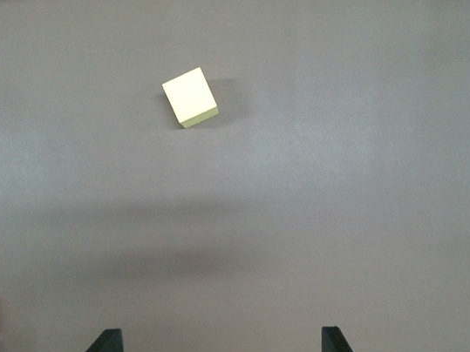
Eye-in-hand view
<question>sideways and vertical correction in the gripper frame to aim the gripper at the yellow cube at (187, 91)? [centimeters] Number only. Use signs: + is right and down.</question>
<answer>-6.9, -19.2</answer>
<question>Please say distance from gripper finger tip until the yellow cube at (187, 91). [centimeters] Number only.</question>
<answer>40.2</answer>
